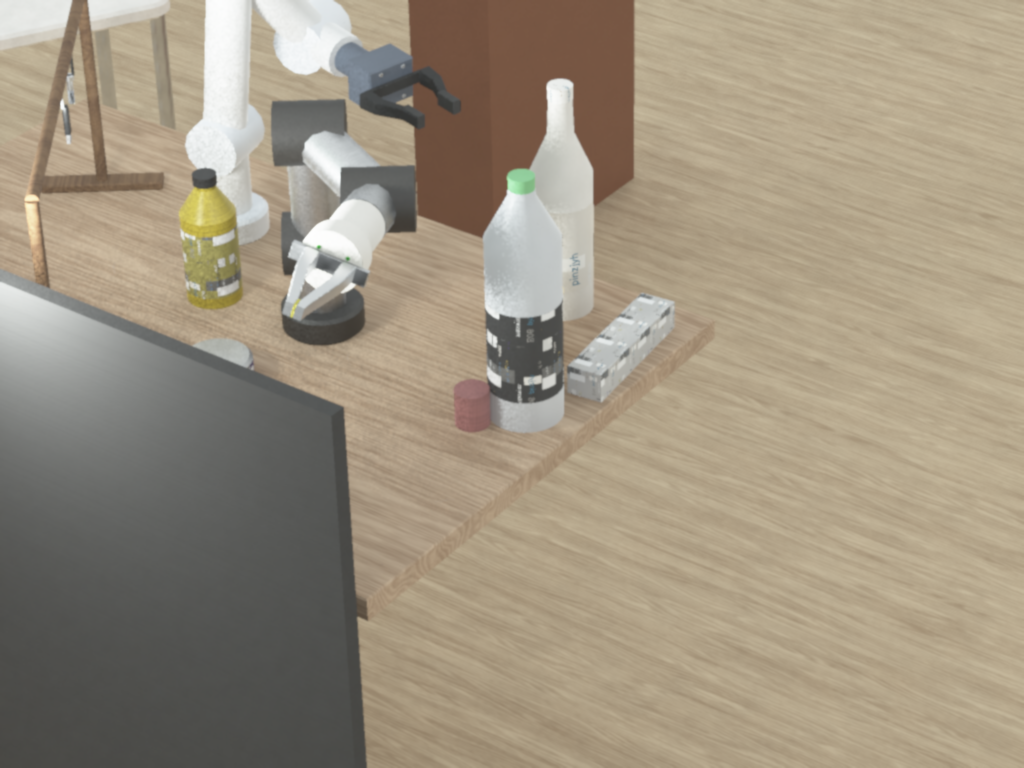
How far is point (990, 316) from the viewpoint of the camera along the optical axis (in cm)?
482.2

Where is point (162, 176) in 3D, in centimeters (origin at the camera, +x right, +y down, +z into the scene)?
(-46.3, -27.5, 368.2)

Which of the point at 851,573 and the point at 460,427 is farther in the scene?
the point at 851,573

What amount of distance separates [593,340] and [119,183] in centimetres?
76.1

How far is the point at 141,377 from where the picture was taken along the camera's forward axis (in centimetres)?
289.8

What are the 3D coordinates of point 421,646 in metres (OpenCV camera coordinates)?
(-0.133, 0.386, 4.088)

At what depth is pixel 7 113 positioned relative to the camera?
553.4 cm

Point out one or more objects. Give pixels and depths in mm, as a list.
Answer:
- box [620,347]: 3256 mm
- cylinder [472,405]: 3161 mm

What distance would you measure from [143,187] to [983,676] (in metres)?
1.391

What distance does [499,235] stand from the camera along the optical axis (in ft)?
10.036

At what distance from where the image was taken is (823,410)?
4.587 metres

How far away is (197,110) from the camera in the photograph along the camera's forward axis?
552.8 cm

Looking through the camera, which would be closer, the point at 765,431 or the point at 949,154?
the point at 765,431

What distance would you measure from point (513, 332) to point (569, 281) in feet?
0.857

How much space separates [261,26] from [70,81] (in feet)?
8.006

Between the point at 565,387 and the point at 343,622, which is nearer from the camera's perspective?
the point at 343,622

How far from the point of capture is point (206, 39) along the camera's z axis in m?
3.417

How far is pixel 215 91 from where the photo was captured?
3441 mm
